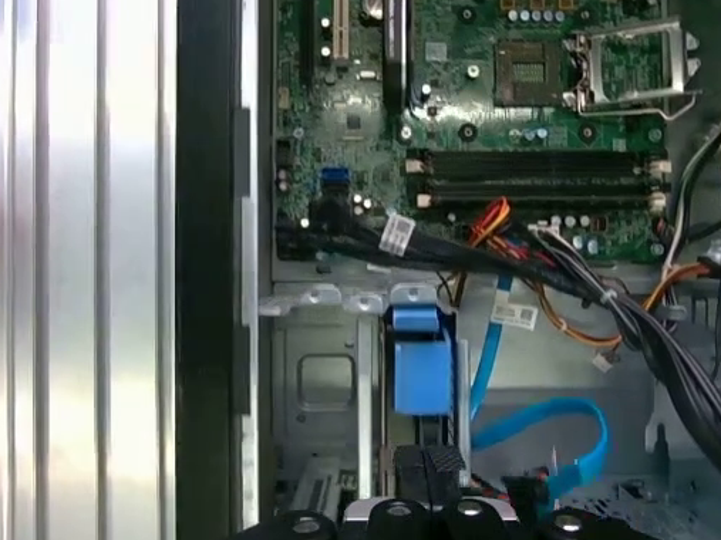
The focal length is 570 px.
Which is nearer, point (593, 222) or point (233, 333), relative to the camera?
point (233, 333)

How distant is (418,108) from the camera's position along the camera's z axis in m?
0.35

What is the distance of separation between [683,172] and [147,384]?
37.4 centimetres

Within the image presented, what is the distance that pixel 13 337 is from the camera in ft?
1.24

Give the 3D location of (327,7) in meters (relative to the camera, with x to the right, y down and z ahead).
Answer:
(-0.020, -0.163, 0.346)

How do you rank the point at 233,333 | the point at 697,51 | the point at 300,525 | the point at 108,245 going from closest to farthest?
1. the point at 300,525
2. the point at 233,333
3. the point at 697,51
4. the point at 108,245

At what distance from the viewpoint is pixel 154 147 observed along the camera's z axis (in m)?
0.37

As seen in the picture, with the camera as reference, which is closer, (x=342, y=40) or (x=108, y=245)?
(x=342, y=40)

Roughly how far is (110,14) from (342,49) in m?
0.16

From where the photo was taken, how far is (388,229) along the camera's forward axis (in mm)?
275

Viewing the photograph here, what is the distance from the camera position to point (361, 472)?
0.21 meters

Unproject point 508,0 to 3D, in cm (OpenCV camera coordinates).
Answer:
(9.2, -16.8, 34.2)

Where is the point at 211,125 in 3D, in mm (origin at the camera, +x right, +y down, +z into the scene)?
(-51, -49, 194)

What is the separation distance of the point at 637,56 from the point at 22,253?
0.42 metres

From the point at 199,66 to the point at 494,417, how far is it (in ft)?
0.91

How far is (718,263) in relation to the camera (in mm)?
310

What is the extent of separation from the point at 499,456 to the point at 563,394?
0.06m

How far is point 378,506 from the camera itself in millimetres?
120

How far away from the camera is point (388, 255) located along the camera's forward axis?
286 millimetres

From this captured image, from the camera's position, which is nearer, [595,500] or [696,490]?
[696,490]

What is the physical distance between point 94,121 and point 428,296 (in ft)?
0.92

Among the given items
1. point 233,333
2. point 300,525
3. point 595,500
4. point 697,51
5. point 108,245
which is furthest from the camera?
point 108,245

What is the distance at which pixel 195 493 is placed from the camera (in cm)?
19.5
